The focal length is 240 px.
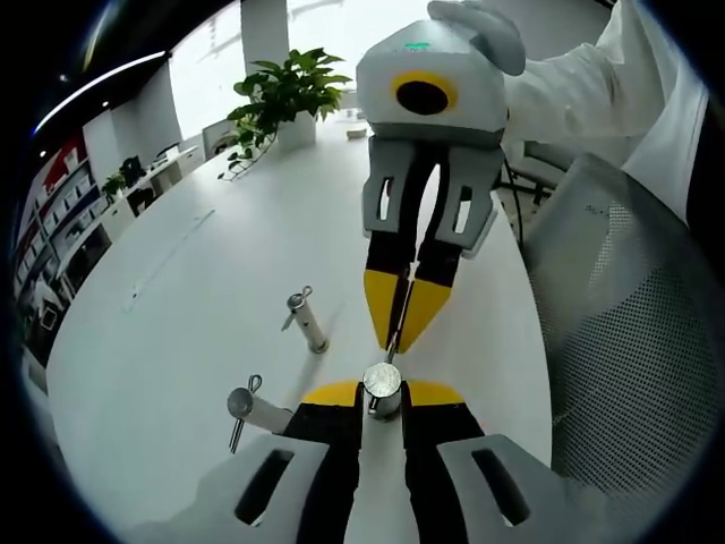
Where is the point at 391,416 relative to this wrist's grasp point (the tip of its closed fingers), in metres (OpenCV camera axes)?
(0.006, 0.044, 0.039)

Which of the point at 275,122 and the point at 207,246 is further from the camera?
the point at 275,122

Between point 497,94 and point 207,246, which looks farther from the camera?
point 207,246

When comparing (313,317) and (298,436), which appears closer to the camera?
(298,436)

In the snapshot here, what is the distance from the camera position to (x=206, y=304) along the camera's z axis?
0.24 metres

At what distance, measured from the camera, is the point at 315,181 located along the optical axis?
0.45 m

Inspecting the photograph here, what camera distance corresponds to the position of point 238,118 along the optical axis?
0.53 metres

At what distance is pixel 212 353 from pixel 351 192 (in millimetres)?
333

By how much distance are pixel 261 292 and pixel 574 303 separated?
34.5 centimetres

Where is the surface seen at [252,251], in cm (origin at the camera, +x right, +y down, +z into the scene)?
(-17.8, -3.7, 30.4)

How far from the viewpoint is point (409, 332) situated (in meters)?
0.13

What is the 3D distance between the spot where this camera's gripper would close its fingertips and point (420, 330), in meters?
0.04

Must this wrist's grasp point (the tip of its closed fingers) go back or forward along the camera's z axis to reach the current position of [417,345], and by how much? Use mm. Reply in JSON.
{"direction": "forward", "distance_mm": 82}

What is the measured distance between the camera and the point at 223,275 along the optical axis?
0.894 feet

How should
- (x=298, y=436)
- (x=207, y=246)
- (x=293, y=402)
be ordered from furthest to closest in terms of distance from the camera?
(x=207, y=246) > (x=293, y=402) > (x=298, y=436)

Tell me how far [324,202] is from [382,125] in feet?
0.94

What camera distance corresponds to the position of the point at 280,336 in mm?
209

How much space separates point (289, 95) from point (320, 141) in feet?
0.72

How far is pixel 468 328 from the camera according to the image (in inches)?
8.03

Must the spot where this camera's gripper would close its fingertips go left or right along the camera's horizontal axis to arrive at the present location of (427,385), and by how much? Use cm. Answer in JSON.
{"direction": "right", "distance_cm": 1.9}

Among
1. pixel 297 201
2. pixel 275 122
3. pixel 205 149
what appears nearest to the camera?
pixel 297 201

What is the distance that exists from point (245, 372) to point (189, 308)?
13.9 cm

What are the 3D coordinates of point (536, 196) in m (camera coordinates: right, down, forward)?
(1.387, -0.707, 1.698)

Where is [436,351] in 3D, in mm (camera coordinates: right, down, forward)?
(49, 63, 191)

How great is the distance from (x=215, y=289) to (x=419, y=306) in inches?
10.33

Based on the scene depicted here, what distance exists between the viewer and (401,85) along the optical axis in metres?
0.08

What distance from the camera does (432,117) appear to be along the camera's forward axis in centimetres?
9.6
